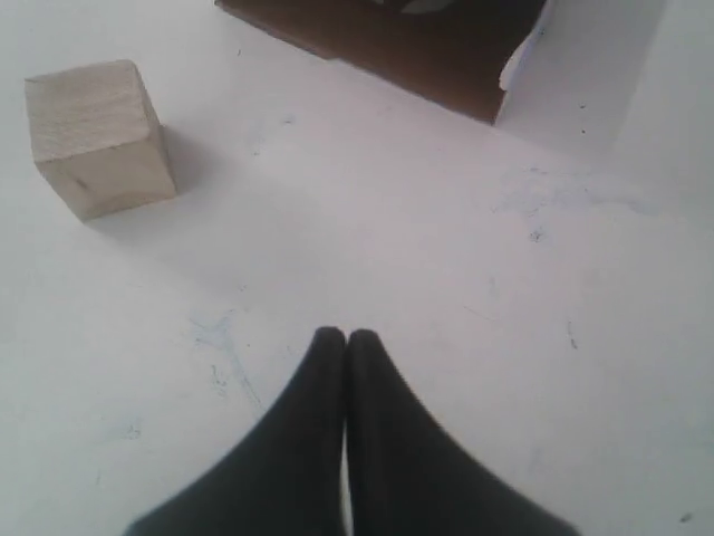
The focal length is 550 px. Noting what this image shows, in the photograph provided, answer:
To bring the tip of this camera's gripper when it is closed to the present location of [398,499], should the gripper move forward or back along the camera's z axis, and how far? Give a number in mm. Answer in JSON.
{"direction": "back", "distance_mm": 54}

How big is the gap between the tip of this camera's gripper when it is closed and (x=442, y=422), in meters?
0.214

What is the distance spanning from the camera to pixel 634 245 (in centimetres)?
37.9

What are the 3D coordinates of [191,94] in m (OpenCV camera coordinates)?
(-0.129, -0.119, 0.436)

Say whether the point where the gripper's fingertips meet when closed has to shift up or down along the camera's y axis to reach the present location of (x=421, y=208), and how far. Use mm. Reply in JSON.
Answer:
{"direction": "up", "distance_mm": 60}

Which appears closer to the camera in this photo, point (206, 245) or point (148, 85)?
point (206, 245)

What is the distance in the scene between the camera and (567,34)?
483 mm

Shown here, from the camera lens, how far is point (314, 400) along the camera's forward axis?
0.092 meters

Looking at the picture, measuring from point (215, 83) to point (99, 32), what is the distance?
0.115 meters

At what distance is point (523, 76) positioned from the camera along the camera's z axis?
0.457 meters

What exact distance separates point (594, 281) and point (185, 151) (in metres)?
0.302

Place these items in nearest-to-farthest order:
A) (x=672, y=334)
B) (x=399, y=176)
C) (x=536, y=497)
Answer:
(x=536, y=497) → (x=672, y=334) → (x=399, y=176)

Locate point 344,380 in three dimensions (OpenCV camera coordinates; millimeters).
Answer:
(-2, 25, 102)

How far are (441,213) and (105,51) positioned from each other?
0.305 meters

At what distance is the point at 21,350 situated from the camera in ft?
1.100

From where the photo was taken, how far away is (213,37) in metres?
0.467

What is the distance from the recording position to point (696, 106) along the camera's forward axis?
44.5cm

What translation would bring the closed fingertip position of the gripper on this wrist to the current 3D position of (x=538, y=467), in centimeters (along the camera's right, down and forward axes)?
(9.9, 8.9, 18.6)

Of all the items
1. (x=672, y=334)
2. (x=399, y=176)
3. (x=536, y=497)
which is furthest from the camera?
(x=399, y=176)

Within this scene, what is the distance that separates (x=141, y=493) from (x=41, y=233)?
0.612 feet

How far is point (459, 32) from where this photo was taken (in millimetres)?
435

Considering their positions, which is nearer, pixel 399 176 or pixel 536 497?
pixel 536 497

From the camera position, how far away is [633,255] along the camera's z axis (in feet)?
1.231

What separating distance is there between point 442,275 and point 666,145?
0.698 feet

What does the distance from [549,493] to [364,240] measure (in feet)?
0.608

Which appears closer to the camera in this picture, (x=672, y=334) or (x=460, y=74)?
(x=672, y=334)

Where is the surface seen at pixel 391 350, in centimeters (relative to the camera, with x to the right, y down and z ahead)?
(2.2, 6.4, 33.9)
